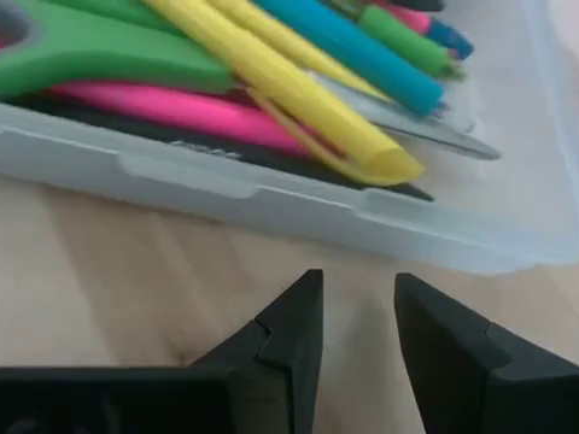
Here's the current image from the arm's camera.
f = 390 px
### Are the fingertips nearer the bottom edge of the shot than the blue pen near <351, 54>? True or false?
true

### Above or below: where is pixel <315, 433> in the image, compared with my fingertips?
below

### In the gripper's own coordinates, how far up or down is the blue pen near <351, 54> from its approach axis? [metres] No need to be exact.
up 0.06 metres

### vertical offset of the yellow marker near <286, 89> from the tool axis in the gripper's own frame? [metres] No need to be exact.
up 0.05 metres

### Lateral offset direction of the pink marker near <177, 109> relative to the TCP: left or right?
left

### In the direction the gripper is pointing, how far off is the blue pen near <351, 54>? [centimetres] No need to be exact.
2 centimetres

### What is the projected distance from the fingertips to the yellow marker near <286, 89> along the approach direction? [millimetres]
6 millimetres

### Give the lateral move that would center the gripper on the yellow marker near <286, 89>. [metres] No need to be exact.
left 0.02 metres

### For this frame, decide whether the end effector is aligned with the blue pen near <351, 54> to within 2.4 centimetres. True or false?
false

